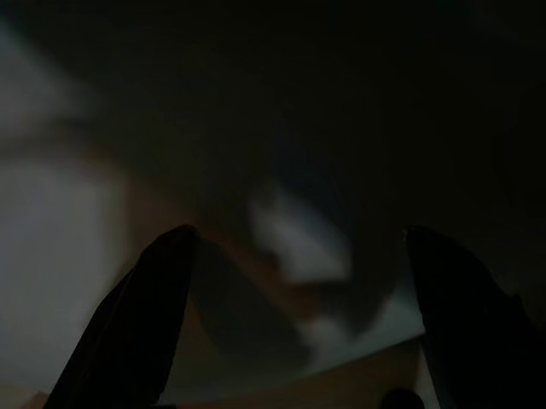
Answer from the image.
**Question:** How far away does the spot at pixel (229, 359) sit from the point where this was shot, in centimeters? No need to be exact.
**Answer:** 12cm

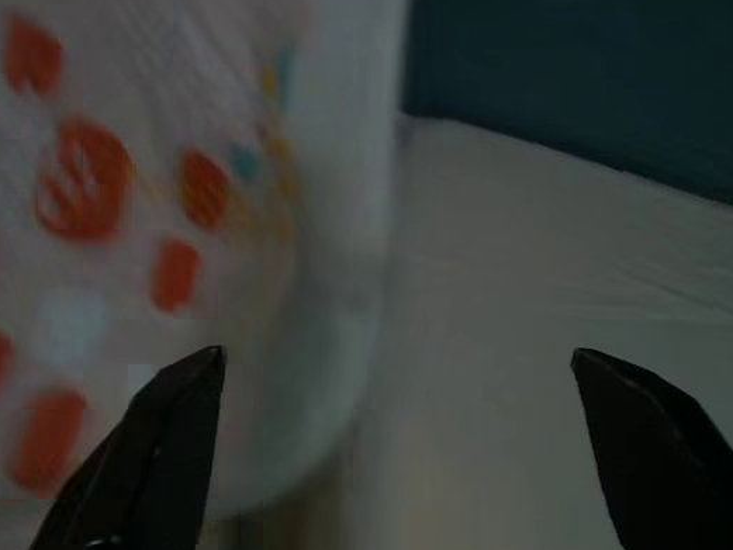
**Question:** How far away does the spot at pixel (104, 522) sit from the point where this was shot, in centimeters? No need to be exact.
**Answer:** 6cm

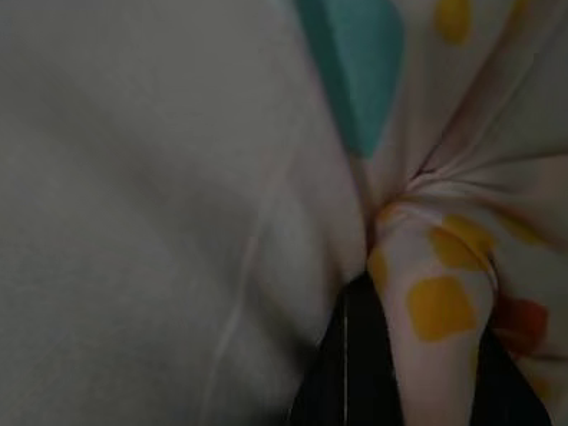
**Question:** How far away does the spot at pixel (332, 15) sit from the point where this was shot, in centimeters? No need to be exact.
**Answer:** 8cm

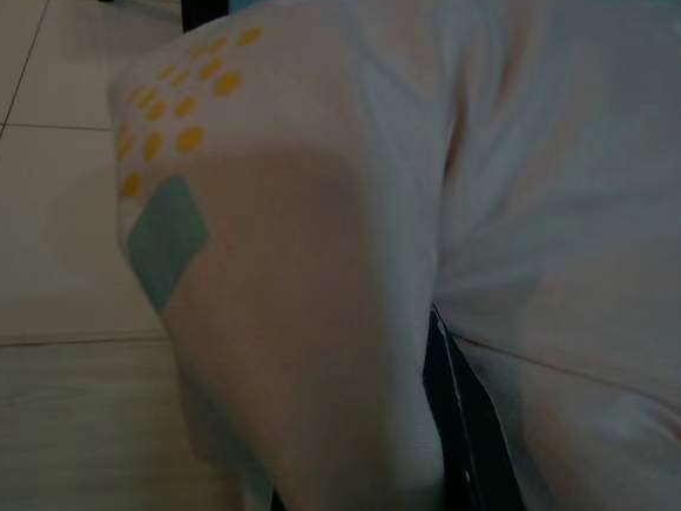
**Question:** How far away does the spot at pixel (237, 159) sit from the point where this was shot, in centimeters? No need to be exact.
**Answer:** 8cm

